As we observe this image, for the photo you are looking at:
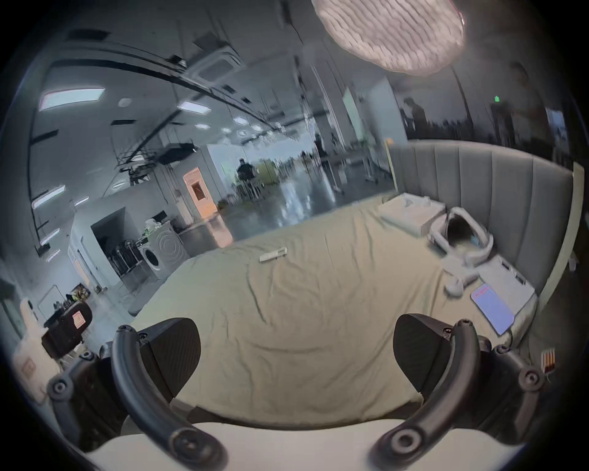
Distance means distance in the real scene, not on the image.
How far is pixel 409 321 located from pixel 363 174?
476.3cm

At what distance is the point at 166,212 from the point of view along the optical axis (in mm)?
6442

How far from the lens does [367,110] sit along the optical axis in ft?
9.99

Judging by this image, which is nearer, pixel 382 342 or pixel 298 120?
pixel 382 342

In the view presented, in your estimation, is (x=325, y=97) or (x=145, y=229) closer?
(x=145, y=229)

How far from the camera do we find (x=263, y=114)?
619.2 centimetres

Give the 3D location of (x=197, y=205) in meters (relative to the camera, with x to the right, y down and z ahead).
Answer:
(-4.370, -1.362, 7.028)

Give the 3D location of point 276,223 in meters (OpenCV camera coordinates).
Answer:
(-0.323, -0.216, 3.087)

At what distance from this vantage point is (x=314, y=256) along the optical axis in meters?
0.79

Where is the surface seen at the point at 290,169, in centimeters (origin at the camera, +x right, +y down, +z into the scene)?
(-16.4, -266.3, 671.5)

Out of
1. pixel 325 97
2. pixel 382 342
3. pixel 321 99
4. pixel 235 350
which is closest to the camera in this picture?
pixel 382 342

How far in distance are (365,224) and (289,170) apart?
21.082ft

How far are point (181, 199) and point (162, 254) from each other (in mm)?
5686

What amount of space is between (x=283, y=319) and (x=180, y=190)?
8355 millimetres

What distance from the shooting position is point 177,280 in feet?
3.66

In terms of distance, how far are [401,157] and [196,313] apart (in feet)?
4.57

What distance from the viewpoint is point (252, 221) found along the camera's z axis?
3.85 m

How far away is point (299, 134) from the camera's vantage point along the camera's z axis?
20.859 ft

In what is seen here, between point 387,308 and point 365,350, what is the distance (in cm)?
13.6

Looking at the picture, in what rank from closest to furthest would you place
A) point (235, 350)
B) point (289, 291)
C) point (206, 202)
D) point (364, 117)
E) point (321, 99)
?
point (235, 350)
point (289, 291)
point (364, 117)
point (321, 99)
point (206, 202)

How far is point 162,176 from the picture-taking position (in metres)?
6.09

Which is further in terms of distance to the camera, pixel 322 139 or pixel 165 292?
pixel 322 139

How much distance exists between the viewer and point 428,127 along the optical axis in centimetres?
270.7
